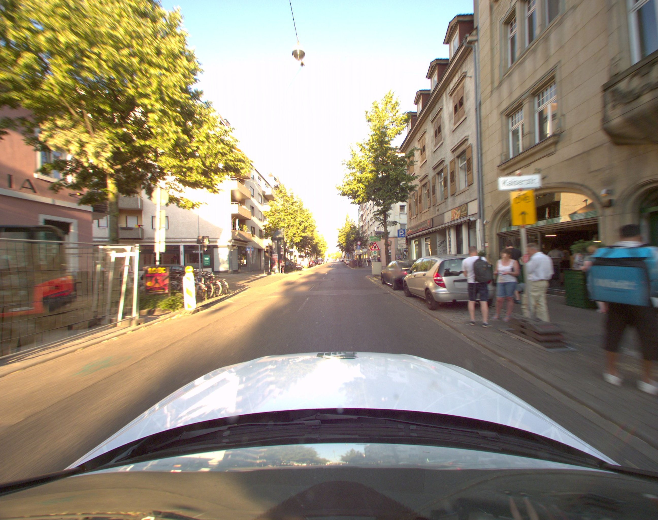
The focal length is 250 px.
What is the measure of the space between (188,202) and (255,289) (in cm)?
555

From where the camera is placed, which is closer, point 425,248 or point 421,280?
point 421,280

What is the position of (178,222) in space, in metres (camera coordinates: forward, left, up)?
(26.66, 16.79, 3.90)

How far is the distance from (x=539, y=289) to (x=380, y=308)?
153 inches

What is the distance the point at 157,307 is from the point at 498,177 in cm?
961

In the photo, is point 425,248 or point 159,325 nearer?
point 159,325

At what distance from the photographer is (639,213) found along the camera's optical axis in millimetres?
6319

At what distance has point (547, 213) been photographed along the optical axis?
38.7 feet

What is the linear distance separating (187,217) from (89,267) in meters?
23.1

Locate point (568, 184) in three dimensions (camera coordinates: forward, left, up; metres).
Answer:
(7.60, -7.25, 2.26)

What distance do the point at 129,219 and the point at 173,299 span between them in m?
24.0

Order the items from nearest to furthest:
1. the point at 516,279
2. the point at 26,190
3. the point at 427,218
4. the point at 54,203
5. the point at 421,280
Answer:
the point at 516,279, the point at 421,280, the point at 26,190, the point at 54,203, the point at 427,218

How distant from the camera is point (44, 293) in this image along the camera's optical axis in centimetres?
535

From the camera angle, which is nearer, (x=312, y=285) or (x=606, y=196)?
(x=606, y=196)

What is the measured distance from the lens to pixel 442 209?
16403mm

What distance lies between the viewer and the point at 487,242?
11.5 meters

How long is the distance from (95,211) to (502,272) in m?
18.0

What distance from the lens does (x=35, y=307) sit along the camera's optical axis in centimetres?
521

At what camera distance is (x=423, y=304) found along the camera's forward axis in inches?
319

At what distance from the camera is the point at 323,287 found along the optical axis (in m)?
13.8

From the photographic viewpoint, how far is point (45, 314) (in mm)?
5648

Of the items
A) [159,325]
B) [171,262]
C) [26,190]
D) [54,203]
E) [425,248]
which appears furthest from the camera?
[171,262]

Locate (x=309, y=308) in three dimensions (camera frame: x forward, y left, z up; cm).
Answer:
(780, 77, -155)
